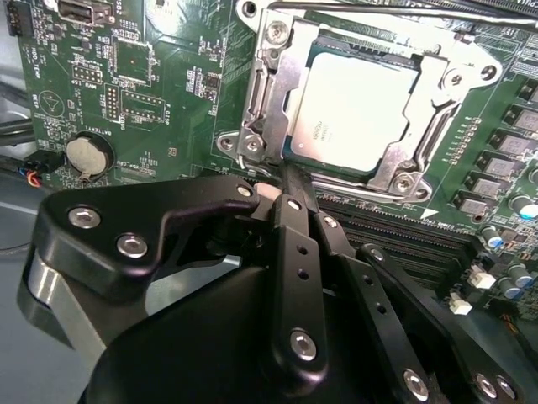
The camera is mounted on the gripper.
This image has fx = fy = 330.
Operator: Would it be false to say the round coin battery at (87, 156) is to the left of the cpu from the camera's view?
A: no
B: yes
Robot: A: no
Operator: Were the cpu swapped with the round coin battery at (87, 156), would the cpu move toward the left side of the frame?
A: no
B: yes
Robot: B: yes
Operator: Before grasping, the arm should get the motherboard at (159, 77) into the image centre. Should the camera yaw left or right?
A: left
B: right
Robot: A: left
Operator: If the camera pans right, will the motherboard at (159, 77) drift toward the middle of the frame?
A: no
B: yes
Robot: A: no
